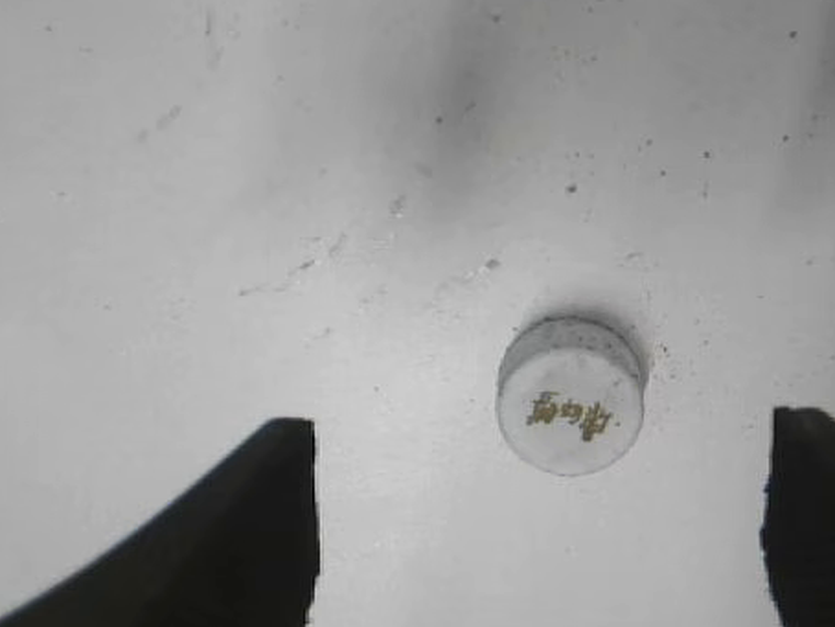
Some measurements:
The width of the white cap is 0.03 m.
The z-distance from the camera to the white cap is 0.16 m.
